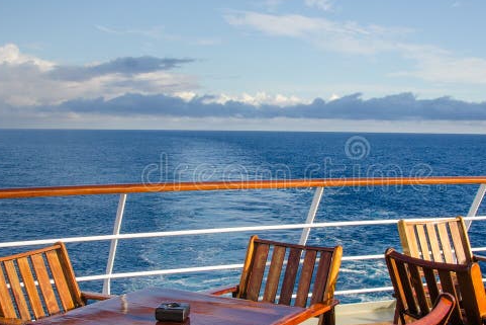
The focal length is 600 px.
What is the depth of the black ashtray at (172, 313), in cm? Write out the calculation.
Edge pixels: (154, 312), (189, 312)
Real span: about 12.6 cm
Span in pixels = 189 - 154 = 35 px
Depth = focal length * real span / span in pixels = 600 * 12.6 / 35 = 216.0 cm
